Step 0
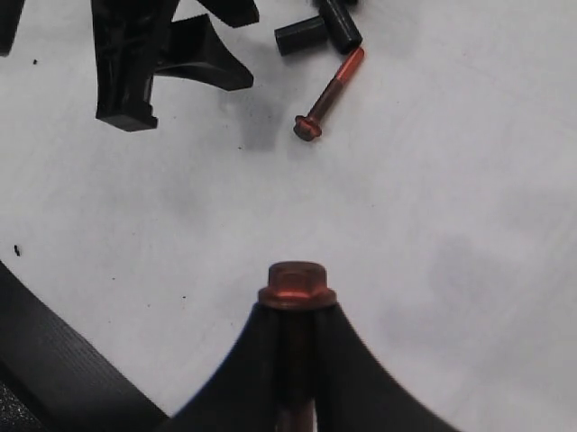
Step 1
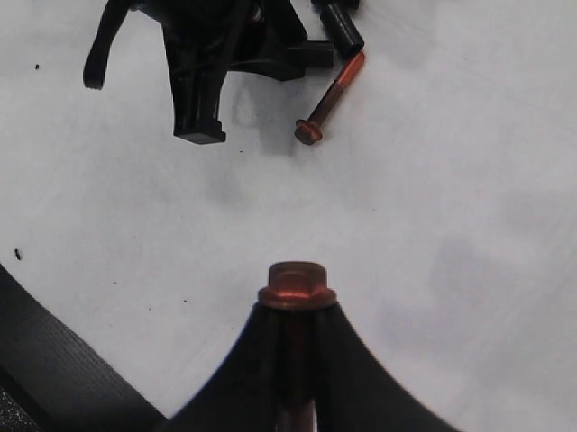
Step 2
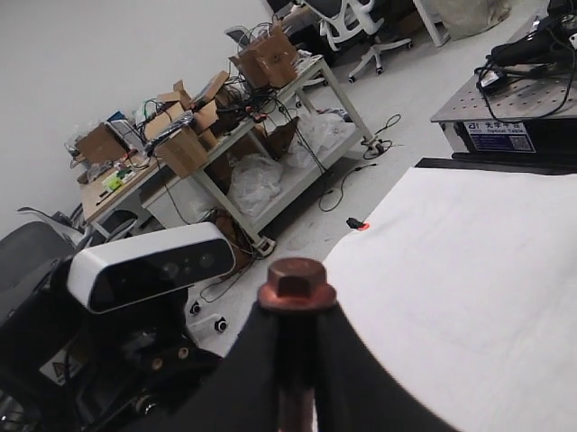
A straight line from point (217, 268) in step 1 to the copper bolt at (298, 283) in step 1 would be 202 mm long.
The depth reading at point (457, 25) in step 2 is 3560 mm.
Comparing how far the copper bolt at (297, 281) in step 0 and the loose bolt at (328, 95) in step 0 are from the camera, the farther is the loose bolt.
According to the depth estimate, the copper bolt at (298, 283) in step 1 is 104 mm from the camera.
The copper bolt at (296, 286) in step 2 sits 107 mm from the camera.
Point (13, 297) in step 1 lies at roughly 300 mm from the camera.
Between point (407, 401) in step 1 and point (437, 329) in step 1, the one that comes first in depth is point (407, 401) in step 1.
